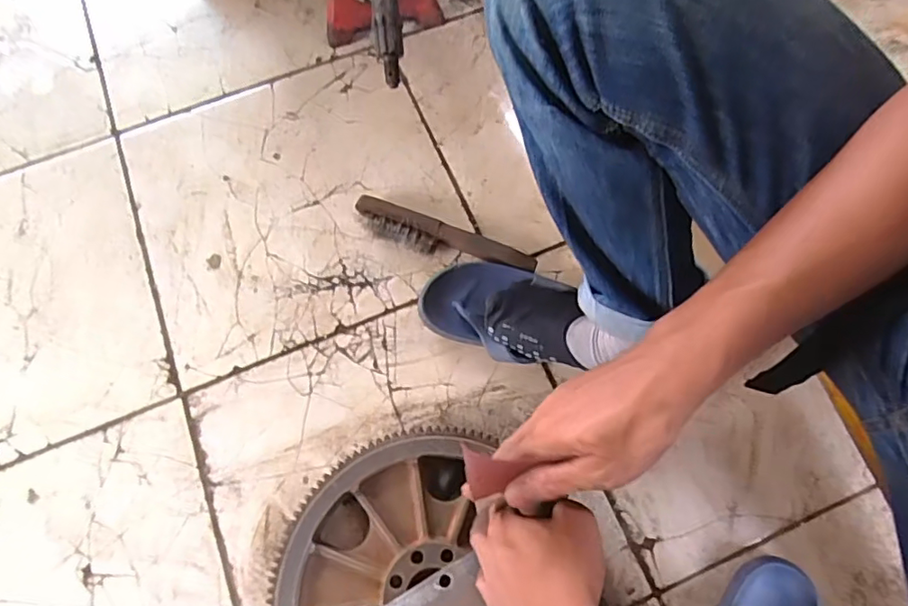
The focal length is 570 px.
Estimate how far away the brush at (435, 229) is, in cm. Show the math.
Edges: (354, 207), (533, 271)
Physical size across the view ~ 24.0 cm
Apparent size = sqrt((533 - 354)**2 + (271 - 207)**2) = 190 px
Depth = focal length * physical size / apparent size = 570 * 24.0 / 190 = 72.0 cm
